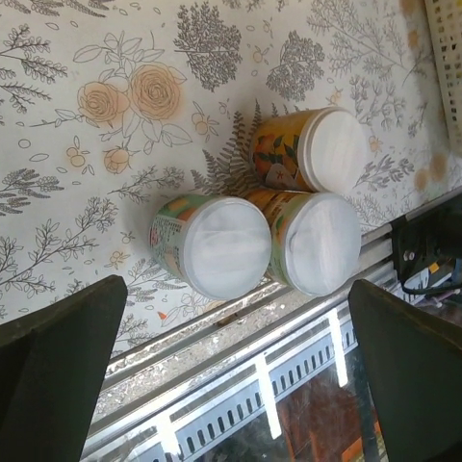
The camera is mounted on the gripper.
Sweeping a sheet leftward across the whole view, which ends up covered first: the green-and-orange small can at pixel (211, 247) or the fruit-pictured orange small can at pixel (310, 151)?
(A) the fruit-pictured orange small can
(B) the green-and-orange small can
A

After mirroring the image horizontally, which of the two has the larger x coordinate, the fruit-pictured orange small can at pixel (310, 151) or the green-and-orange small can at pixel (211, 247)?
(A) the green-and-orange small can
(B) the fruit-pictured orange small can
A

